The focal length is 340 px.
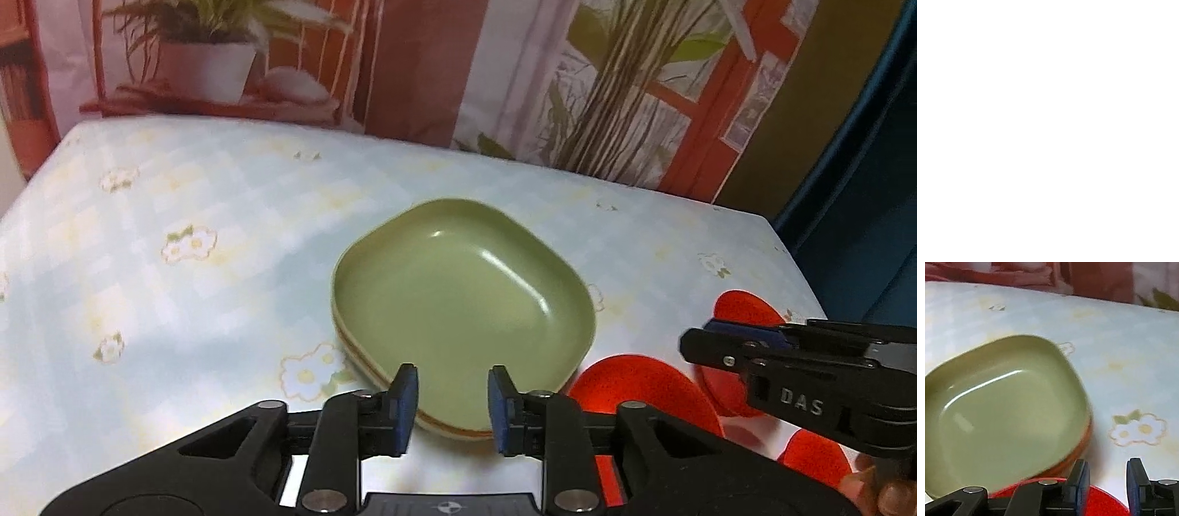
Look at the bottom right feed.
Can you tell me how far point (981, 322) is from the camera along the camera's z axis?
0.45 metres

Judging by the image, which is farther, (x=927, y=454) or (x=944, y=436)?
(x=944, y=436)

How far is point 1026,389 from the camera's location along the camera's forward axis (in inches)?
12.28

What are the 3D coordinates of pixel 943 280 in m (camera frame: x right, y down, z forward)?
(-0.251, -0.242, 0.726)

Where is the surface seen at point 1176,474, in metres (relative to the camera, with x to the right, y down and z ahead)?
(0.093, 0.066, 0.243)

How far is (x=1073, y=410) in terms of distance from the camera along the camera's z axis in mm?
275

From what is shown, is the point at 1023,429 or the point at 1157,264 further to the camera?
the point at 1157,264

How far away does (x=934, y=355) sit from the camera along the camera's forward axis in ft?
1.37

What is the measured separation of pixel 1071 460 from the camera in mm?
229

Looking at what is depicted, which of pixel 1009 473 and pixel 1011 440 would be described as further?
pixel 1011 440

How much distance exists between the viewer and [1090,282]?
53.4cm

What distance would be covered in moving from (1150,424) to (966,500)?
22.4cm

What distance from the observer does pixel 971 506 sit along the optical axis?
0.08 meters

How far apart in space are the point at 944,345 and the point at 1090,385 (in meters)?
0.21

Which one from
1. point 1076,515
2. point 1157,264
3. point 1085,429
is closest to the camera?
point 1076,515

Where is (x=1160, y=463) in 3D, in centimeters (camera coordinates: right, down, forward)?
(8.3, 5.8, 25.3)

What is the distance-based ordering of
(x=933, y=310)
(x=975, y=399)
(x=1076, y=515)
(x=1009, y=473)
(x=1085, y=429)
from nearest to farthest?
1. (x=1076, y=515)
2. (x=1085, y=429)
3. (x=1009, y=473)
4. (x=975, y=399)
5. (x=933, y=310)

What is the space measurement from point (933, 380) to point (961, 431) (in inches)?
2.15

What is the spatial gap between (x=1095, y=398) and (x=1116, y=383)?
0.089 feet

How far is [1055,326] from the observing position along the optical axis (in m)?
0.41

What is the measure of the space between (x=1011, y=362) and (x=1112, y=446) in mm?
123

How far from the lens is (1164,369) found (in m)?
0.33

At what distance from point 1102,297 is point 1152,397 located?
0.29m
